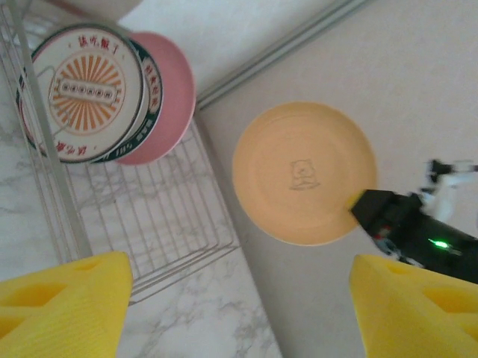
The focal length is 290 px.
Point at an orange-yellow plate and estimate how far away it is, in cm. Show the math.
Pixel: (304, 158)
Edge pixels: (270, 234), (336, 110)
Apparent size = sqrt((336 - 270)**2 + (234 - 110)**2) = 140 px
Actual size ~ 19.6 cm
Distance = focal length * actual size / apparent size = 290 * 19.6 / 140 = 40.6 cm
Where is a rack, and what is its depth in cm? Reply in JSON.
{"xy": [160, 212], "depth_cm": 54.1}
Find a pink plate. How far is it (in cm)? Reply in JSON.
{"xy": [168, 132], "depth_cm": 40.3}
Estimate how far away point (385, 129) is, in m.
0.609
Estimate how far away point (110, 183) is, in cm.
47.2
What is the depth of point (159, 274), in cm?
48.2
